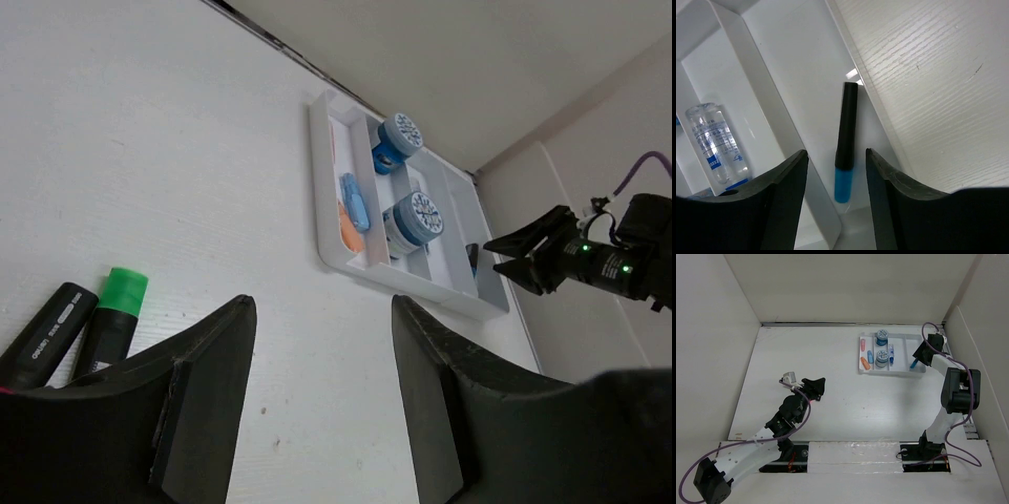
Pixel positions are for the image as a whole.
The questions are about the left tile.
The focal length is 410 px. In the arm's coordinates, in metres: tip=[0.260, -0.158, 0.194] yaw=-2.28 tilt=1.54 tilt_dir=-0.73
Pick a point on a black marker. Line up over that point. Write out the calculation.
Black marker: pixel (47, 326)
Spot straight below the gripper: (136, 417)
Gap right in the image ≈ -0.069 m
Gap up in the image ≈ 0.037 m
Image right, in the arm's axes = (cos(yaw), sin(yaw)) = (cos(-2.28), sin(-2.28)) = (-0.651, -0.759)
Image up, in the arm's axes = (-sin(yaw), cos(yaw)) = (0.759, -0.651)
Move = gap right * image right + gap up * image up = -0.069 * (-0.651, -0.759) + 0.037 * (0.759, -0.651) = (0.073, 0.028) m
Goal = tip + move = (0.260, -0.158) + (0.073, 0.028) = (0.333, -0.130) m
Distance to move = sqrt(0.073^2 + 0.028^2) = 0.078 m
Lined up before the move (within 0.02 m)? 0.078 >= 0.02, so no
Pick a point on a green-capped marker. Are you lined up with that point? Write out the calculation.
Green-capped marker: pixel (116, 315)
Spot straight below the gripper: (136, 417)
Gap right in the image ≈ -0.036 m
Gap up in the image ≈ 0.055 m
Image right, in the arm's axes = (cos(yaw), sin(yaw)) = (cos(-2.28), sin(-2.28)) = (-0.651, -0.759)
Image up, in the arm's axes = (-sin(yaw), cos(yaw)) = (0.759, -0.651)
Move = gap right * image right + gap up * image up = -0.036 * (-0.651, -0.759) + 0.055 * (0.759, -0.651) = (0.065, -0.008) m
Goal = tip + move = (0.260, -0.158) + (0.065, -0.008) = (0.325, -0.166) m
Distance to move = sqrt(0.065^2 + (-0.008)^2) = 0.065 m
Lined up (within 0.02 m)? 0.065 >= 0.02, so no
